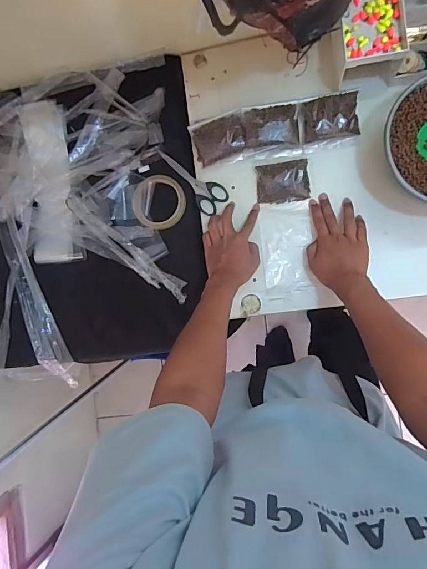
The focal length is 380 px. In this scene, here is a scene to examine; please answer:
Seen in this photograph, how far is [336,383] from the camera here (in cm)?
60.8

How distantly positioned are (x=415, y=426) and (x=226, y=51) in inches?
26.57

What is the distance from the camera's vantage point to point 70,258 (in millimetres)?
708

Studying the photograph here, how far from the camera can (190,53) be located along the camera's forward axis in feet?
2.367

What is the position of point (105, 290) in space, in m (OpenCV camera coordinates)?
(-0.198, 0.011, 0.702)

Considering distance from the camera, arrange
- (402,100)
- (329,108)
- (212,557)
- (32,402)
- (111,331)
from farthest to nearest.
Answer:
(32,402) > (111,331) > (329,108) > (402,100) > (212,557)

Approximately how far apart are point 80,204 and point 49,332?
0.239 metres

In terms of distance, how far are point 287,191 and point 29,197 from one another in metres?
0.453

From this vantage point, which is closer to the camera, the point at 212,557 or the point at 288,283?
the point at 212,557

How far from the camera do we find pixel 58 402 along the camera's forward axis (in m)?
1.221

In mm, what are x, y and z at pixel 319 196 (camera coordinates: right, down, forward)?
(184, -152, 662)

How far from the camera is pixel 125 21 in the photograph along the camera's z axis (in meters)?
0.649

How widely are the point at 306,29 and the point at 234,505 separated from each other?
0.594 metres

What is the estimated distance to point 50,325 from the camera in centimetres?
70.2

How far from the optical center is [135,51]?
696 mm

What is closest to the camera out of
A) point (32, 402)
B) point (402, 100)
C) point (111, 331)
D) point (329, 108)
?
point (402, 100)

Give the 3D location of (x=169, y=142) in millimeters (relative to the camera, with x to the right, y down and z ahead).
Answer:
(-79, -259, 697)

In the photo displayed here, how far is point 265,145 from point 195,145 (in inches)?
4.94

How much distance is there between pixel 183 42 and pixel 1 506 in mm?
1117

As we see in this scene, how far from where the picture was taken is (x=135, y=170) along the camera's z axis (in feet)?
2.265

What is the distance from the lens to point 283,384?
56.5cm

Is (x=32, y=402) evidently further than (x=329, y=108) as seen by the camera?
Yes

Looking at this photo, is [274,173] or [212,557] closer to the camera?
[212,557]
